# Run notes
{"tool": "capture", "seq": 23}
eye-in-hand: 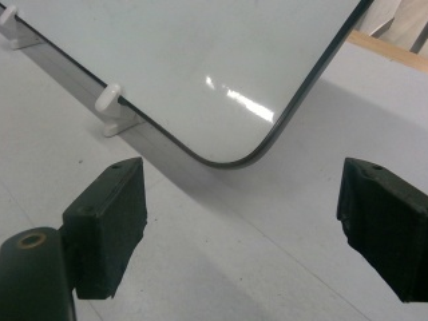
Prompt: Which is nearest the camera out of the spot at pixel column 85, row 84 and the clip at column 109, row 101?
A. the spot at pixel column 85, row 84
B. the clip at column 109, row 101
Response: B

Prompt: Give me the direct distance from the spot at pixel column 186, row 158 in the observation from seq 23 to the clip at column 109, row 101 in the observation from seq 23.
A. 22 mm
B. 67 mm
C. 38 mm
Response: B

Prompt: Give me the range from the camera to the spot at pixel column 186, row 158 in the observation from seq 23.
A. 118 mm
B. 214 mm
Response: B

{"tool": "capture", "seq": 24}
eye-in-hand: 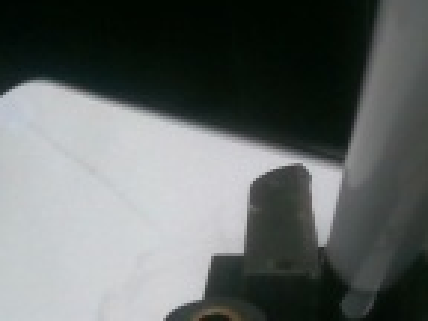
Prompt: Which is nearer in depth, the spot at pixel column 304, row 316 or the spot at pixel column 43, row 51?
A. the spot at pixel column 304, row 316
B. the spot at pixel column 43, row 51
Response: A

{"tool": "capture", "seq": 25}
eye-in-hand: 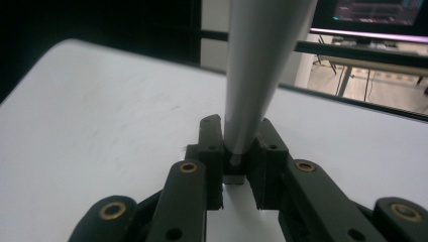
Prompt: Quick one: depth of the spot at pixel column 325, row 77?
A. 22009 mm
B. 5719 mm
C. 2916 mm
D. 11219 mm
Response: C

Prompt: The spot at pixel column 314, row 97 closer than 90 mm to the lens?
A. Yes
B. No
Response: B

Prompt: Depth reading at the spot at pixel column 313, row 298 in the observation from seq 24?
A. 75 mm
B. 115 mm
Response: A

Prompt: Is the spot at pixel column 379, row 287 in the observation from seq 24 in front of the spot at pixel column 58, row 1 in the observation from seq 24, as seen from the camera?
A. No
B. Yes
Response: B

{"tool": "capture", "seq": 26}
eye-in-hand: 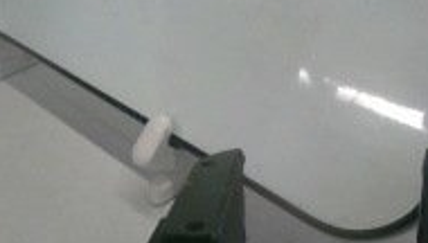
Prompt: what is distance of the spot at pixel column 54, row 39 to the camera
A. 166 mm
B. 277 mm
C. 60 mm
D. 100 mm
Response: B

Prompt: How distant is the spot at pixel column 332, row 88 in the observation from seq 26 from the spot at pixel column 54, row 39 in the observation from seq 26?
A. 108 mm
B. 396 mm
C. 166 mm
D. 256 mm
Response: C

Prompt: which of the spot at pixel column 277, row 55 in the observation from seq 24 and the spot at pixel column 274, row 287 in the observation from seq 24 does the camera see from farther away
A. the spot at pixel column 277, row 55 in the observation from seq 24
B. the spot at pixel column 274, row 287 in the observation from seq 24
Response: A

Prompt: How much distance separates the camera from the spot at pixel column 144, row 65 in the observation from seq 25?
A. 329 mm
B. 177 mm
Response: B

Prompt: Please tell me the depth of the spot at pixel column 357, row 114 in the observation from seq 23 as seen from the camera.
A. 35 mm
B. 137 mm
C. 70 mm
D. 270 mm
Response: D

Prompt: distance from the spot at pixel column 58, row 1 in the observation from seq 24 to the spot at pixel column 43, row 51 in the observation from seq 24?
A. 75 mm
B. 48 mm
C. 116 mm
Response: A

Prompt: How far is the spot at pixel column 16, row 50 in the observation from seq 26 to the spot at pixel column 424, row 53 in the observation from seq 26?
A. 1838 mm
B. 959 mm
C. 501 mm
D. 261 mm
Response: D

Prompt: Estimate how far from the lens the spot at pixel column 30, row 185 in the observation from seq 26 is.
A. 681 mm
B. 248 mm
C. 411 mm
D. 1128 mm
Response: B

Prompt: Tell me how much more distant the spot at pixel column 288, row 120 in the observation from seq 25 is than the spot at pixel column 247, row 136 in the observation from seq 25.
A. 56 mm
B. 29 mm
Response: A

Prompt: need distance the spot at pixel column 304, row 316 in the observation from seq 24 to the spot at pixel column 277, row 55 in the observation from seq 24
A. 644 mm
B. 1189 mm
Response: B

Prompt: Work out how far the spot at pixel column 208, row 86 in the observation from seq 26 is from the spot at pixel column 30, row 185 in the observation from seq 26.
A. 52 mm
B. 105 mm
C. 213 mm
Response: B

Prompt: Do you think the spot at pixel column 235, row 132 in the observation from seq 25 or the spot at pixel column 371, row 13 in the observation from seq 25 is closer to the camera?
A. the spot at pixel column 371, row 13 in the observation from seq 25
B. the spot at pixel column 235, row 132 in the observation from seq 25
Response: B

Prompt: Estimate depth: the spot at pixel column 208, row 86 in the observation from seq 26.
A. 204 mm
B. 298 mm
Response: A

